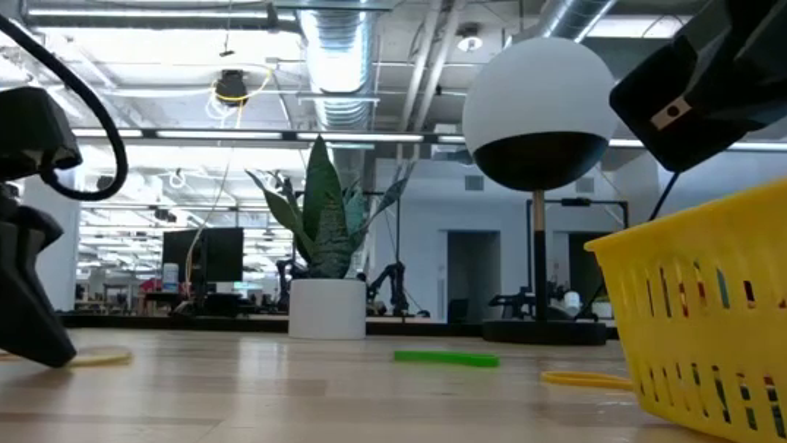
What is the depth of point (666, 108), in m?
0.26
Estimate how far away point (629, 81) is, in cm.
26.0
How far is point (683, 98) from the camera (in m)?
0.25
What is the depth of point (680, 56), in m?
0.23
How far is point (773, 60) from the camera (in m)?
0.15
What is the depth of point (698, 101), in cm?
17.2
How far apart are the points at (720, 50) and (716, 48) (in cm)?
1.1
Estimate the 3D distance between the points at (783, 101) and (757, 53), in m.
0.05
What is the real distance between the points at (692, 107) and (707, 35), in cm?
5.0
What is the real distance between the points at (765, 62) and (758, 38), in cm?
0.8
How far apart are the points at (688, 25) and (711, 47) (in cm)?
2.7
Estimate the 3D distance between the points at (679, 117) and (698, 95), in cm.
10.8
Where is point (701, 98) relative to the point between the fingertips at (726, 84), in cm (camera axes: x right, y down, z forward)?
-0.3, 0.2, 0.7
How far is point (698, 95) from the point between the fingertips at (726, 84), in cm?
0.9
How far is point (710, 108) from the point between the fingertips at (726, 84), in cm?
0.9
